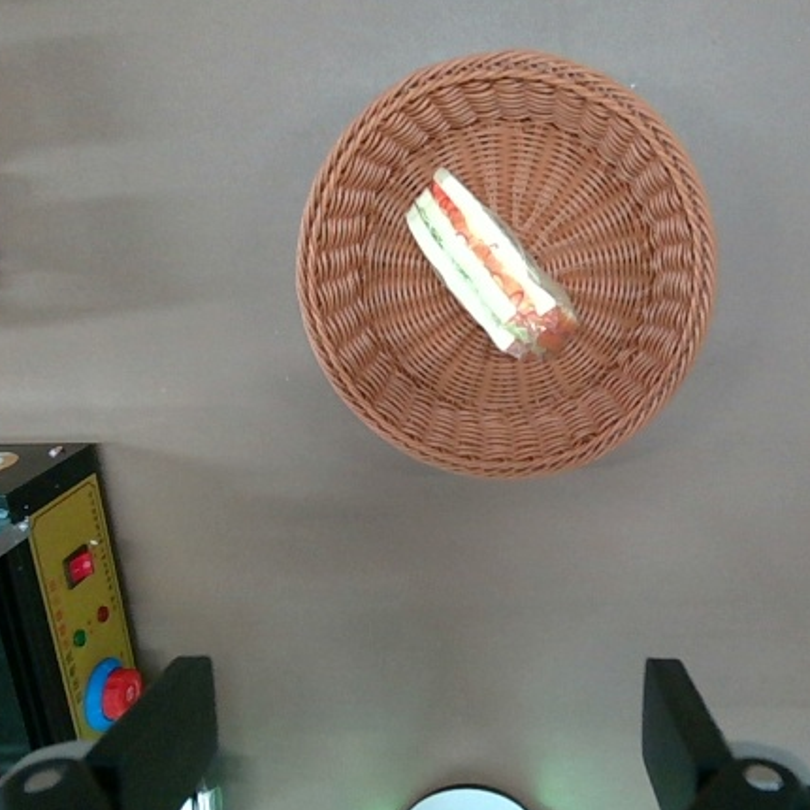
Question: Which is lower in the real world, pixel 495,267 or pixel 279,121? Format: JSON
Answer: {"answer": "pixel 279,121"}

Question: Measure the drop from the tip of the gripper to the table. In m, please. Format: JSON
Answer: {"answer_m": 0.436}

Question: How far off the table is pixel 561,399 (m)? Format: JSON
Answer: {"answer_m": 0.017}

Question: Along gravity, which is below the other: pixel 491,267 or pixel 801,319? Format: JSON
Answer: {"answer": "pixel 801,319"}

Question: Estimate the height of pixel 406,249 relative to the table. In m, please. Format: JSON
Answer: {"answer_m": 0.015}

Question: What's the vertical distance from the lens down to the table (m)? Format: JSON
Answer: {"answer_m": 0.575}

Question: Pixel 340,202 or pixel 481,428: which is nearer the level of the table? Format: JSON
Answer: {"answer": "pixel 481,428"}

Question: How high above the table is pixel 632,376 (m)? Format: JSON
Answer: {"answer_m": 0.033}

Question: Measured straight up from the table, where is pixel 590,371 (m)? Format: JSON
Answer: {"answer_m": 0.016}

